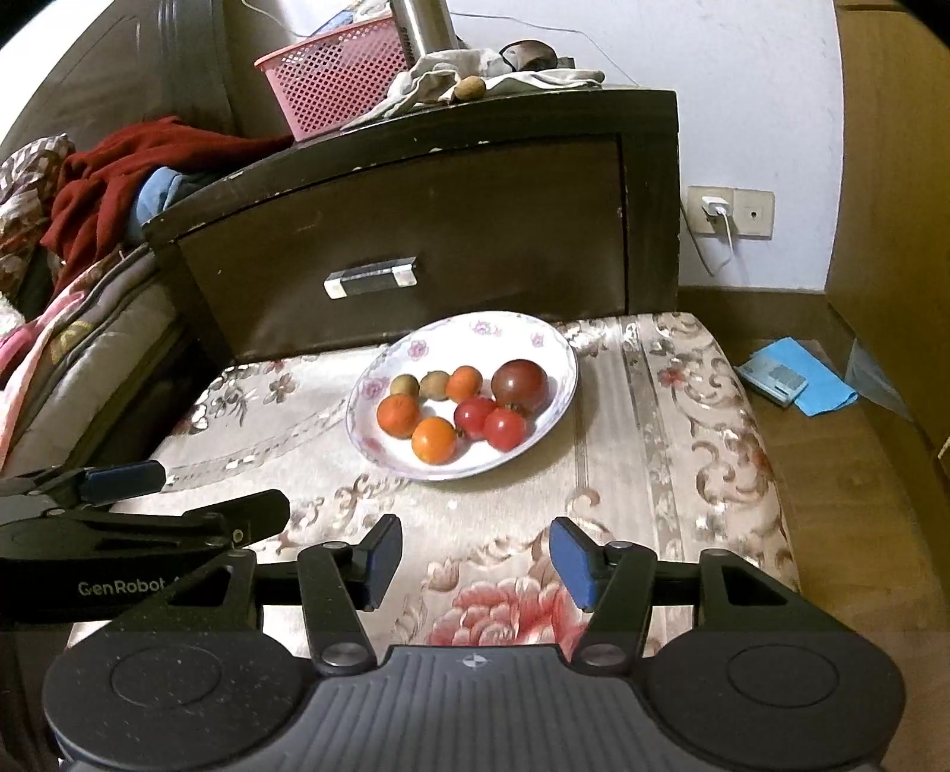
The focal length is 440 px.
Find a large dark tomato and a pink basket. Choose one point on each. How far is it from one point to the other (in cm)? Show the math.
Large dark tomato: at (519, 385), depth ~ 30.8 cm
Pink basket: at (338, 78), depth ~ 41.6 cm
Difference across the image ~ 46.2 cm
Depth difference = 41.6 - 30.8 = 10.8 cm
Straight-line distance = sqrt(difference across the image**2 + depth difference**2) = sqrt(46.2**2 + 10.8**2) = 47.4 cm
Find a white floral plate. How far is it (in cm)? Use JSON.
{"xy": [534, 332], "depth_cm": 36.4}
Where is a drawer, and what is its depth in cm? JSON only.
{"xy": [410, 237], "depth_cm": 35.9}
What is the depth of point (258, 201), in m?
0.338
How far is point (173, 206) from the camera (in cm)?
34.0
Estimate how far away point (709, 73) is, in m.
0.467
